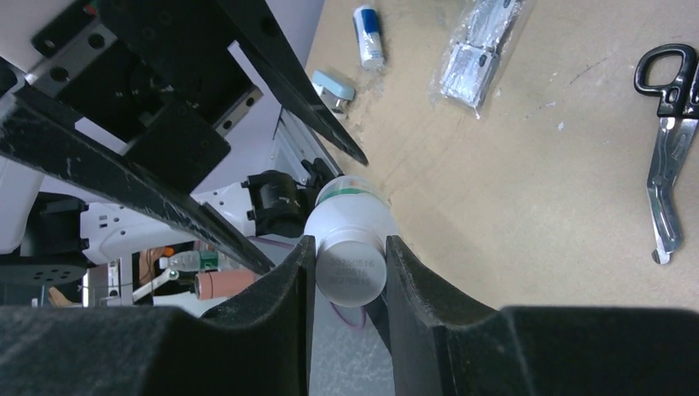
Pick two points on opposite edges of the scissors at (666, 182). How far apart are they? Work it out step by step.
True span ≈ 14.7 cm
Endpoints: (666, 44), (666, 263)
Span in the image = 263 − 44 = 219 px
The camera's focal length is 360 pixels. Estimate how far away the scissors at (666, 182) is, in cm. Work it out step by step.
Distance from the camera = focal length × true span ÷ span in the image = 360 × 14.7 ÷ 219 = 24.2 cm
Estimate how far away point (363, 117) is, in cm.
52.9
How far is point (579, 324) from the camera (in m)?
0.033
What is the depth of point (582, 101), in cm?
28.4
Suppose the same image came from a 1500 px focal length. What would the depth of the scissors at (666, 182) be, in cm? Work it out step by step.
Distance from the camera = focal length × true span ÷ span in the image = 1500 × 14.7 ÷ 219 = 100.7 cm
